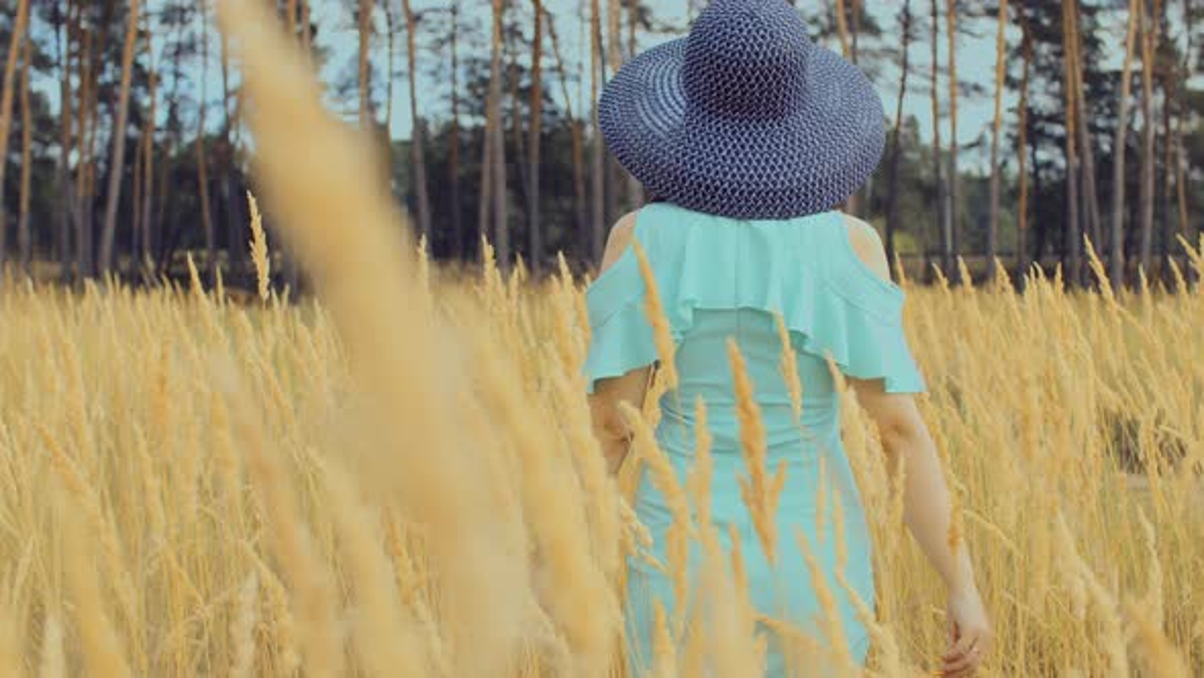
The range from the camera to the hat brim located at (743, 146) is 237 centimetres.
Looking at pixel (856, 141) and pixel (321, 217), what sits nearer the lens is pixel (321, 217).
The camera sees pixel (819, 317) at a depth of 234 centimetres.
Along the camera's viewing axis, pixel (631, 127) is 248 centimetres out.
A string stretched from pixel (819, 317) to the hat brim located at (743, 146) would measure 26 centimetres.
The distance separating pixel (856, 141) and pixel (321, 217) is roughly 149 centimetres.
